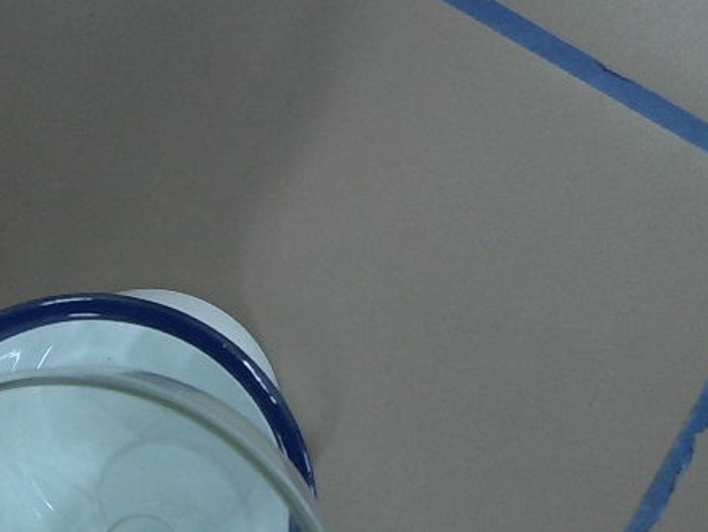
point (144,135) camera distance - 270 millimetres.
distance from camera to point (445,240) - 285 millimetres.
depth to point (501,392) - 291 millimetres.
point (503,34) observed depth - 284 millimetres.
distance camera to point (97,160) - 268 millimetres.
